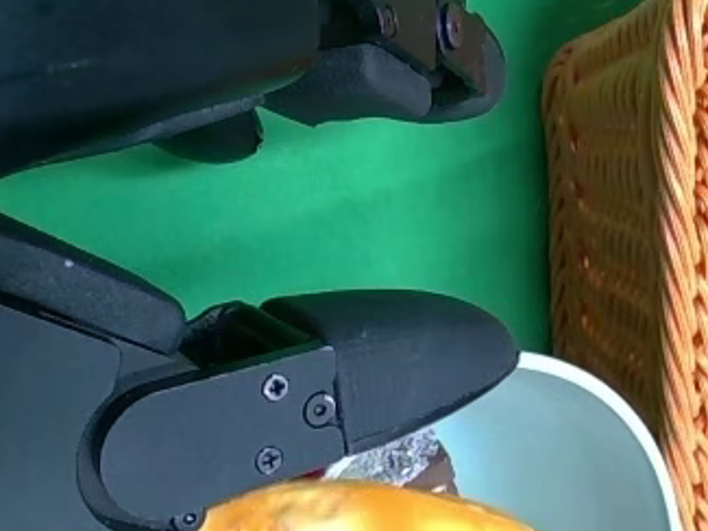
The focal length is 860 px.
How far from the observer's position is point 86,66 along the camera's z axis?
0.08m

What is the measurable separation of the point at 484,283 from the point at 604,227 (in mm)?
46

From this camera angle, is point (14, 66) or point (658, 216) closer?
point (14, 66)

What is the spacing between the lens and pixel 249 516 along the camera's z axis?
155 mm

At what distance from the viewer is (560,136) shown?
0.29 meters

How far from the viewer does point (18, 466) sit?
0.344 feet

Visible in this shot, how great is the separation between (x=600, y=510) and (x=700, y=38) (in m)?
0.13

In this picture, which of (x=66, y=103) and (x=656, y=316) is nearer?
(x=66, y=103)

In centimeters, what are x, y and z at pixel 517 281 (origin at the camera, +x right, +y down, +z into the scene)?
(5.9, 0.6, 31.1)

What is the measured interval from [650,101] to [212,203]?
12.2cm

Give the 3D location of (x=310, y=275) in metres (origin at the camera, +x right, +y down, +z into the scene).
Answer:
(-0.013, 0.003, 0.262)

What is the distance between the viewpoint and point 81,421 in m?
0.11

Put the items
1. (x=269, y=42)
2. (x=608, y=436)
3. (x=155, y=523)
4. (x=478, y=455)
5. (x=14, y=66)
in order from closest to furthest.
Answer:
1. (x=14, y=66)
2. (x=269, y=42)
3. (x=155, y=523)
4. (x=608, y=436)
5. (x=478, y=455)

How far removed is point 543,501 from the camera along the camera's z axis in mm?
254

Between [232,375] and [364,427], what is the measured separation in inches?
0.94

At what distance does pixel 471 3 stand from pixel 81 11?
218 millimetres

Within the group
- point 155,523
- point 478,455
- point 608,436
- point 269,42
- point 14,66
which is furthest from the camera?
point 478,455

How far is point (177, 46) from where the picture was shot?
0.09 m

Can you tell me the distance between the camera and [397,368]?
13.1 cm

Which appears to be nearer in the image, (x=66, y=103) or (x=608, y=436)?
(x=66, y=103)

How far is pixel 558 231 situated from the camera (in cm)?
30.7

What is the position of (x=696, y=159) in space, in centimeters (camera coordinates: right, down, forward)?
(8.9, -2.7, 22.4)

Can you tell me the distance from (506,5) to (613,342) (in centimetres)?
11.7
